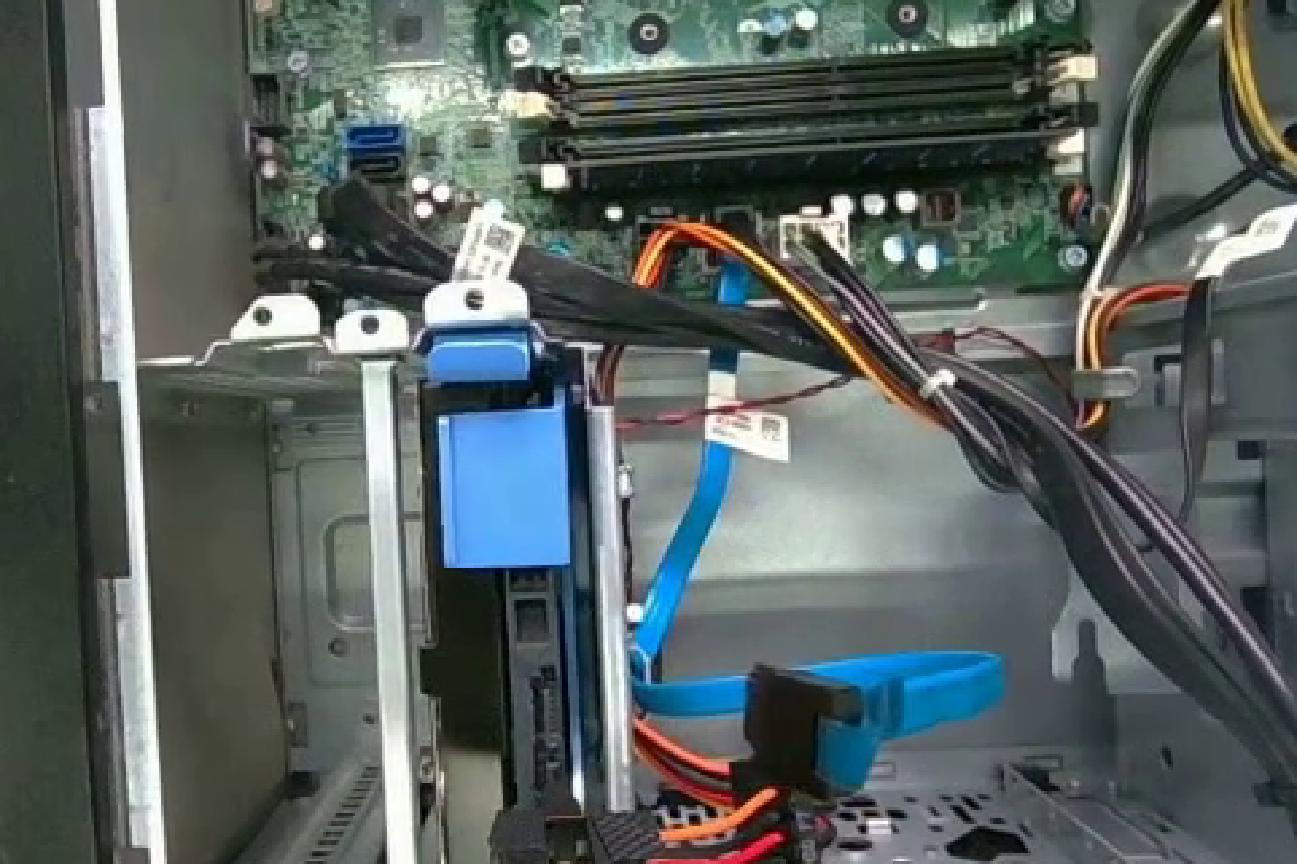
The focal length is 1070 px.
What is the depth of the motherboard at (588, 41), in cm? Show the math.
Physical size ≈ 24.3 cm
Edges: (251, 41), (1083, 41)
Apparent size = 1083 - 251 = 832 px
Distance from the camera = focal length * physical size / apparent size = 1070 * 24.3 / 832 = 31.3 cm
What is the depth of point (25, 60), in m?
0.166
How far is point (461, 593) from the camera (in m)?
0.184
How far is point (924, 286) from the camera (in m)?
0.310
